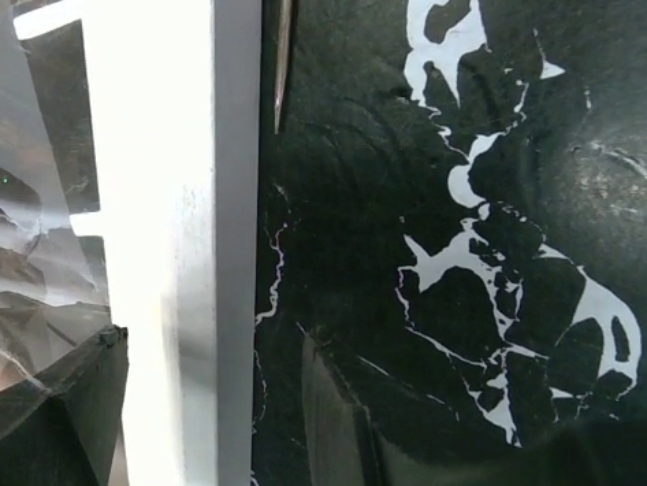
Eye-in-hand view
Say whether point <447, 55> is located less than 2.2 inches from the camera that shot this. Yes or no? no
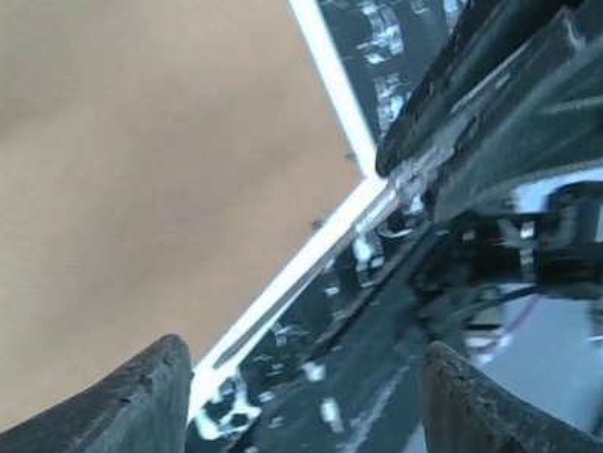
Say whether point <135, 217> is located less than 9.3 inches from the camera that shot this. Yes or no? no
